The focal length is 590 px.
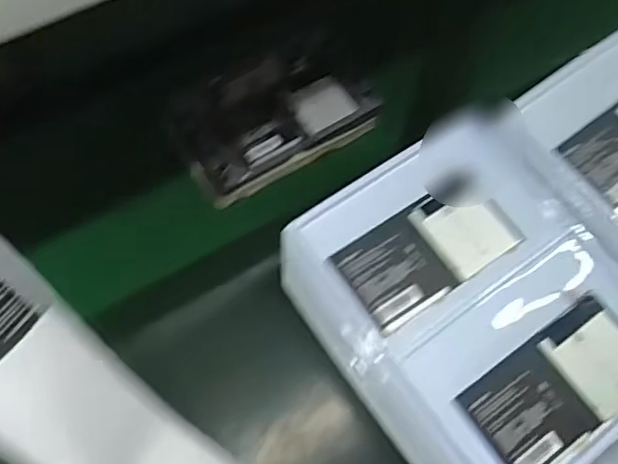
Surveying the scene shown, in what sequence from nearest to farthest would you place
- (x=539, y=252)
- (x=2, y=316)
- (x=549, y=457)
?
(x=2, y=316) → (x=549, y=457) → (x=539, y=252)

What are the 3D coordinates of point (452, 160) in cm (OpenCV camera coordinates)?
(14.7, -7.4, 60.3)

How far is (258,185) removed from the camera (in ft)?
2.435

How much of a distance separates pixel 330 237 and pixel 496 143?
0.697 feet

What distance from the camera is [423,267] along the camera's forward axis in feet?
1.804

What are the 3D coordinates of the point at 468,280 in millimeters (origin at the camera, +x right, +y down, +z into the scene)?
(149, 46, 549)

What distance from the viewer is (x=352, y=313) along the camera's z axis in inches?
21.57

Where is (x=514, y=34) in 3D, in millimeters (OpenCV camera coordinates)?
(438, -420, 1251)

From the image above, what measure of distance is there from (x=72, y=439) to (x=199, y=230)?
14.77 inches

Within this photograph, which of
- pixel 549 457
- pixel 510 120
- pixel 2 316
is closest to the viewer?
pixel 2 316

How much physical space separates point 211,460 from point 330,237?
8.80 inches

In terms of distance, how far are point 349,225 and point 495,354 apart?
6.98 inches

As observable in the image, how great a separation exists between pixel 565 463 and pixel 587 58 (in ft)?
1.385

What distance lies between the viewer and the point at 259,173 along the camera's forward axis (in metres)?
0.742

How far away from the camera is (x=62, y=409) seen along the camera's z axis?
395mm

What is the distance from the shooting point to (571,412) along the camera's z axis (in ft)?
1.646

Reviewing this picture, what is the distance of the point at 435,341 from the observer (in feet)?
1.721

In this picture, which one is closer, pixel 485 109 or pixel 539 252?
pixel 539 252

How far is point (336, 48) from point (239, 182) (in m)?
0.250

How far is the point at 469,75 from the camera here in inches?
53.18

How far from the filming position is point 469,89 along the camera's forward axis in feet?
4.437

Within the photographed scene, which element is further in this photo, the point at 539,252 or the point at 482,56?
the point at 482,56

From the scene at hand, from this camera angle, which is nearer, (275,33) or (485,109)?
(485,109)
